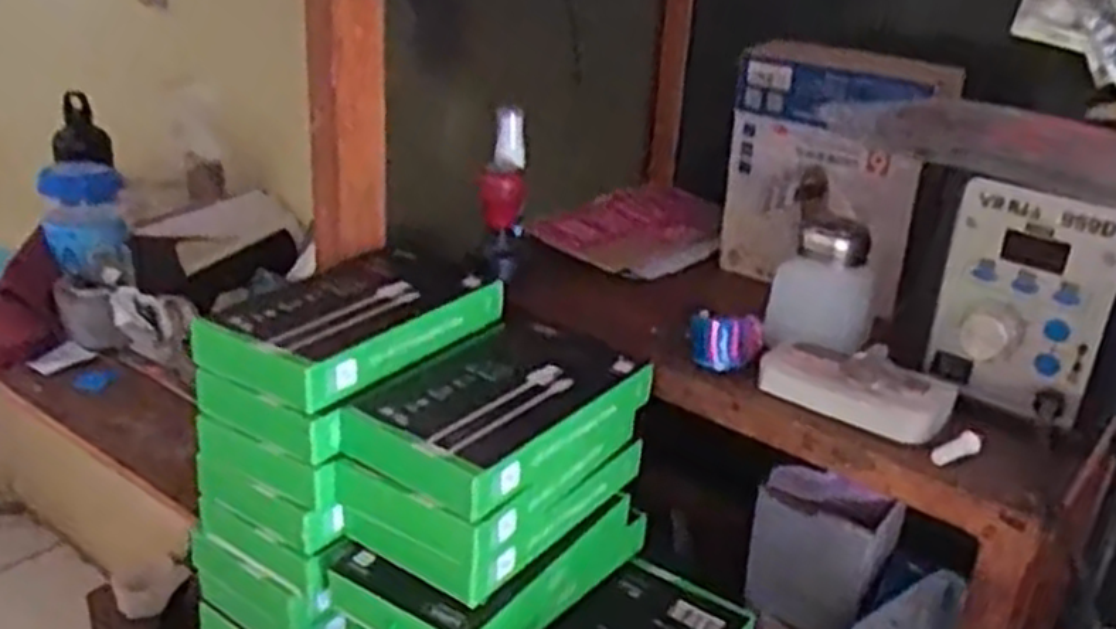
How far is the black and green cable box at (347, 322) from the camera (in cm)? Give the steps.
Edge pixels: (225, 376), (488, 277)
True size ≈ 16.1 cm
Apparent size = √((488 − 225)² + (376 − 277)²) = 281 px
Focal length ≈ 990 px
Depth = focal length × true size ÷ apparent size = 990 × 16.1 ÷ 281 = 56.7 cm
